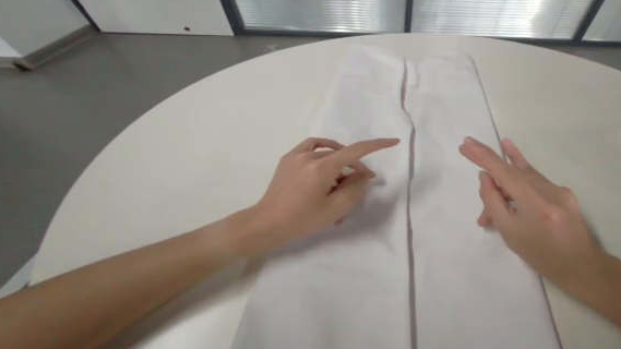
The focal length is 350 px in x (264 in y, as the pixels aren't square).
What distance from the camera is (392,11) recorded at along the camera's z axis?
15.727 feet

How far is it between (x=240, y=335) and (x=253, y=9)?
3.709 m

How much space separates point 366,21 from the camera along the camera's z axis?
542.8 centimetres

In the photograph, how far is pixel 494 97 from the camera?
448 millimetres

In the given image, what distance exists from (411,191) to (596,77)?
445 millimetres

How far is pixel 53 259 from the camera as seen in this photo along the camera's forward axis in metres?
0.397

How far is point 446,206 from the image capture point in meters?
0.333

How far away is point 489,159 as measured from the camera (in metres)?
0.233

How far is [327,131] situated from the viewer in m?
0.432

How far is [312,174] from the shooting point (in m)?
0.279

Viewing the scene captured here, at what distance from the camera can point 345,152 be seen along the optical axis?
282 mm

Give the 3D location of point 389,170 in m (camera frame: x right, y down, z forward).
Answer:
(0.085, -0.005, 0.373)

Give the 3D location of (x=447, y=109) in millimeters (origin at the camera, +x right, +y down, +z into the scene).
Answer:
(183, -111, 430)

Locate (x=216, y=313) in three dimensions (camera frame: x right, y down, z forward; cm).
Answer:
(-6.5, 13.5, 32.0)
